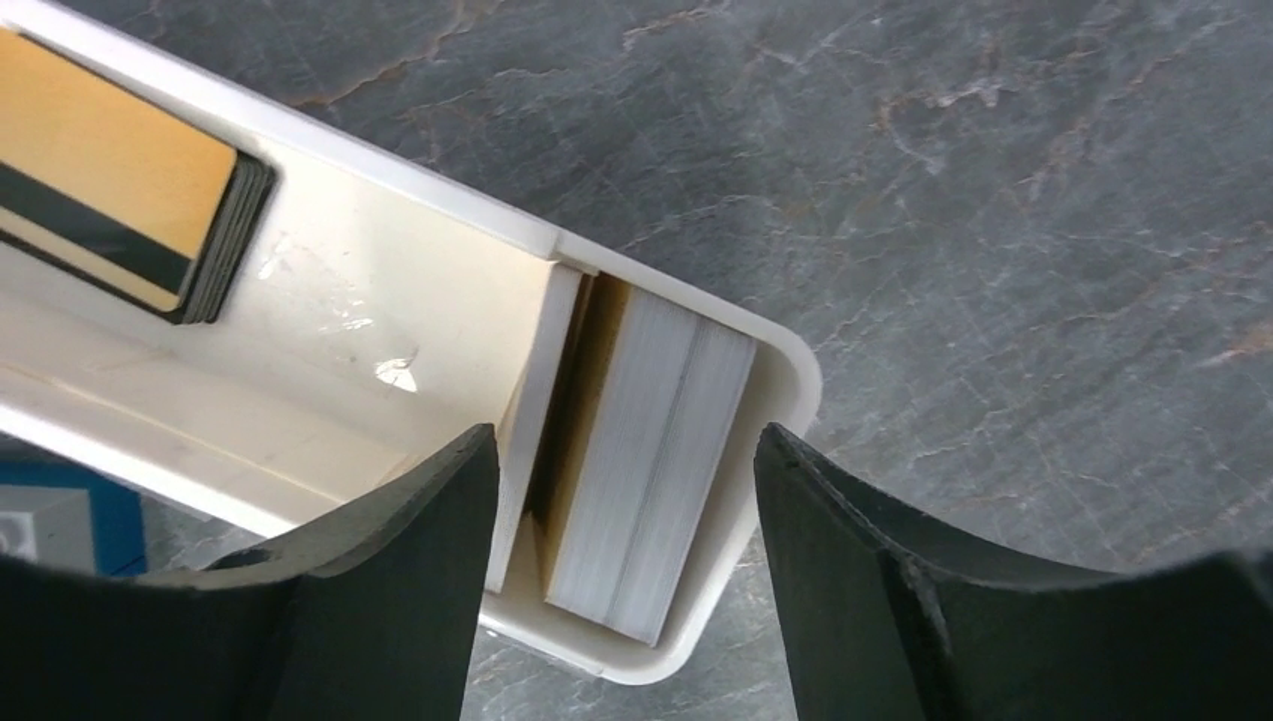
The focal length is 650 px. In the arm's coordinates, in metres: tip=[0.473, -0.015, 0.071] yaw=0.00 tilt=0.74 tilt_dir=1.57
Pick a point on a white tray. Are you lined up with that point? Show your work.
White tray: at (258, 413)
Where the gripper would land if lowered straight down: (626, 425)
Gap right in the picture ≈ -0.115 m
Gap up in the picture ≈ -0.007 m
Picture right, in the arm's axes = (cos(yaw), sin(yaw)) = (cos(0.00), sin(0.00)) = (1.000, 0.000)
Picture up, in the arm's axes = (-sin(yaw), cos(yaw)) = (0.000, 1.000)
Move = gap right × picture right + gap up × picture up = -0.115 × (1.000, 0.000) + (-0.007) × (0.000, 1.000) = (-0.115, -0.007) m
Target = tip + move = (0.473, -0.015) + (-0.115, -0.007) = (0.358, -0.022) m
Length of the move = √((-0.115)² + (-0.007)²) = 0.115 m
Lined up (within 0.02 m)? 0.115 ≥ 0.02, so no
